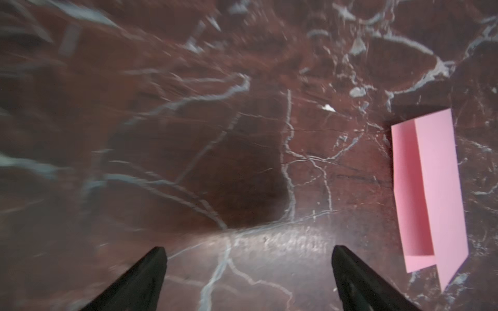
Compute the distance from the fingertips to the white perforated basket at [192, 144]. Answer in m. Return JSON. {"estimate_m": null}
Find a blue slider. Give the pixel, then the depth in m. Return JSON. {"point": null, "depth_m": null}
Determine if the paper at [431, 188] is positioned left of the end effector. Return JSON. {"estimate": false}
